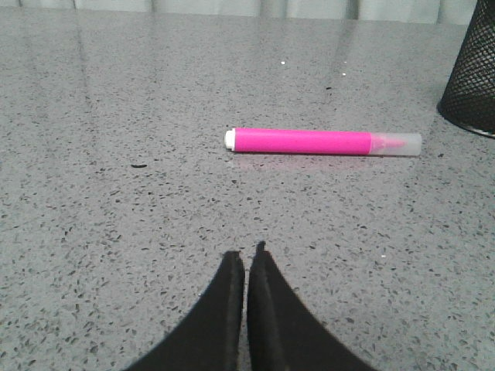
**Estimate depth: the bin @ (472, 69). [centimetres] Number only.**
30.0

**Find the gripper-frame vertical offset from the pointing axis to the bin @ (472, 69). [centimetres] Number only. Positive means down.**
-4.0

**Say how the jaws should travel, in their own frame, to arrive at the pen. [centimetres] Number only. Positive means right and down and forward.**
[5.3, 0.0, 14.5]

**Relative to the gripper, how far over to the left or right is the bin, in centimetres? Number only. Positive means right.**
17.8

